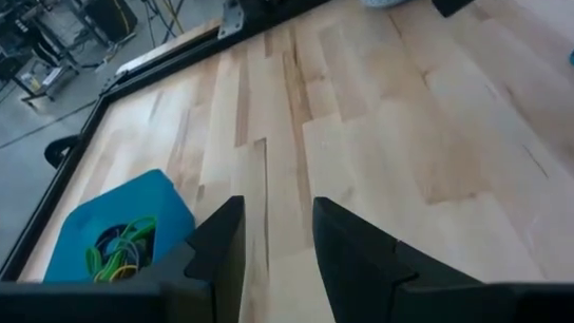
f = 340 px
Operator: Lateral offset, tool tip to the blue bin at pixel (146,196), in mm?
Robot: Left by 116 millimeters.
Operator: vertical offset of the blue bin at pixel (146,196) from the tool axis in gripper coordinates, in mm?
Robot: Down by 107 millimeters.
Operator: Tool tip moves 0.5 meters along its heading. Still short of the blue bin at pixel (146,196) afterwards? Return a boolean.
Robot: False
